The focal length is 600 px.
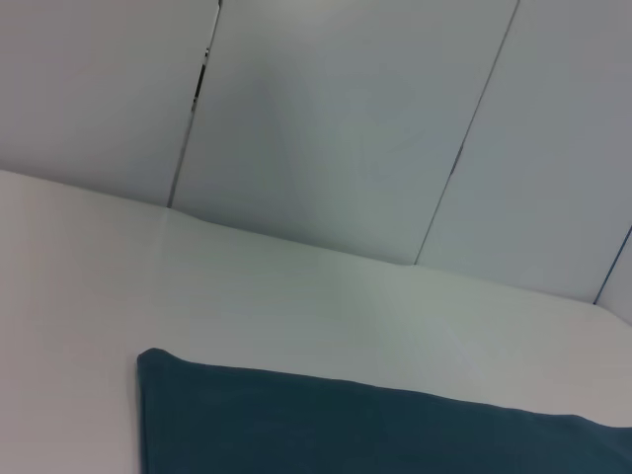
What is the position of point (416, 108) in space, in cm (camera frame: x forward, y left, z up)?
(86.2, -15.3, 19.1)

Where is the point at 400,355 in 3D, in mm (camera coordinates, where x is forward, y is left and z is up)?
(624, -94, -118)

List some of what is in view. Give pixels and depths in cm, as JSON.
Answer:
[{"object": "pale panelled wall", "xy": [345, 118], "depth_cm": 84.2}, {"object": "blue shirt", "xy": [345, 434], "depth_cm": 45.1}]

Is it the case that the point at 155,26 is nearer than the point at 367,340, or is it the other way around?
the point at 367,340

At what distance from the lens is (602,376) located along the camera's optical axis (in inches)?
29.56

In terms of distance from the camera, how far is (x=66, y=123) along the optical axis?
758 millimetres

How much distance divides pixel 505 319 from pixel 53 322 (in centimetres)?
60.1

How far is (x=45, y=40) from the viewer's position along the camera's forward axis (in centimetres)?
71.9

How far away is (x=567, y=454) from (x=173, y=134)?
58.5 cm

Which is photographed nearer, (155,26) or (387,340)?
(387,340)

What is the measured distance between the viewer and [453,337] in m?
0.72

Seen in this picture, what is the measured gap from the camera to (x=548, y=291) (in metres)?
1.05

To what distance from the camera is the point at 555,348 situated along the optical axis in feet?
2.61

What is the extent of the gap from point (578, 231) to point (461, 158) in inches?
10.66

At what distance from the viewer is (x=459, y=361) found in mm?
655

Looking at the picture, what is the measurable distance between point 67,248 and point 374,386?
334 millimetres

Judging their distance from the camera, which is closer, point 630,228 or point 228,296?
point 228,296

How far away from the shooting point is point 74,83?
744 mm
